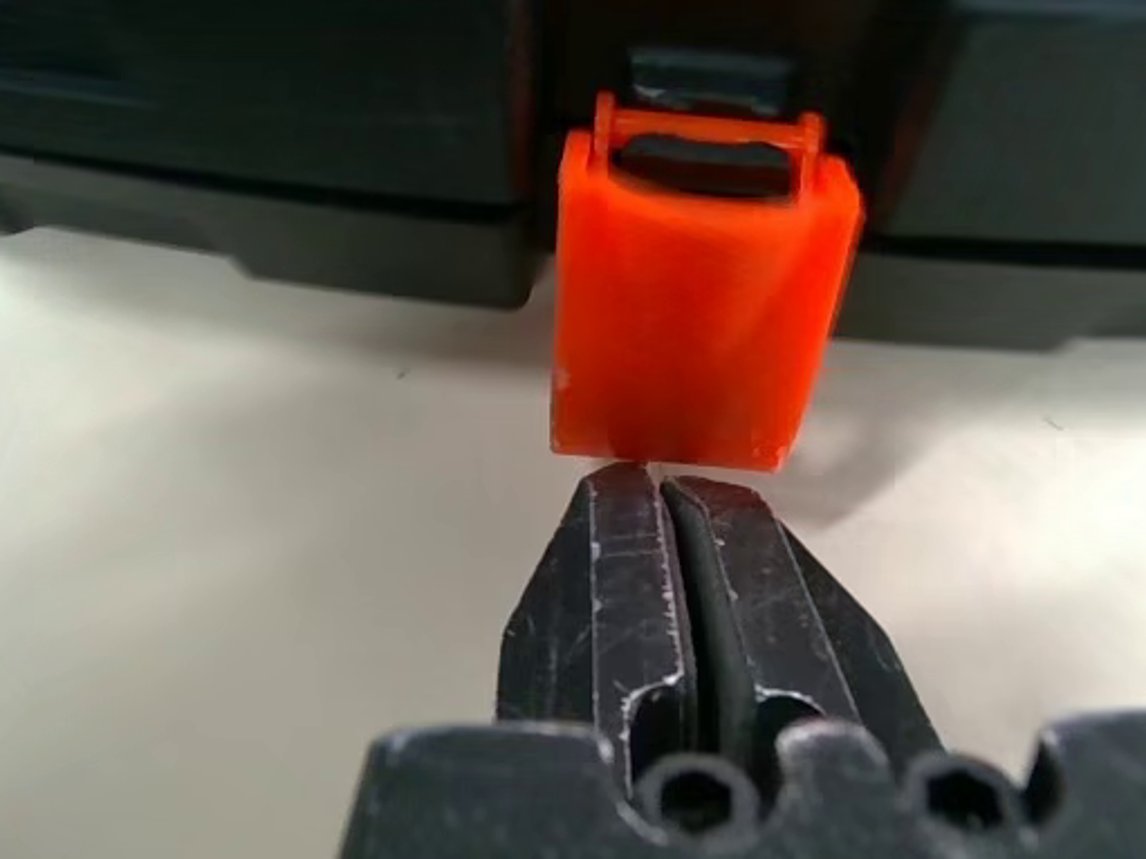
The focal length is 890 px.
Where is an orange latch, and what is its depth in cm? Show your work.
Location: (712, 294)
Edge pixels: (687, 463), (718, 117)
Apparent size = √((718 - 687)² + (463 - 117)²) = 347 px
Actual size ≈ 3.5 cm
Depth = focal length × actual size / apparent size = 890 × 3.5 / 347 = 9.0 cm
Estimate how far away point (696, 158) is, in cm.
8.2
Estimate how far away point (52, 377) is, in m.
0.12
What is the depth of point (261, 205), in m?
0.10
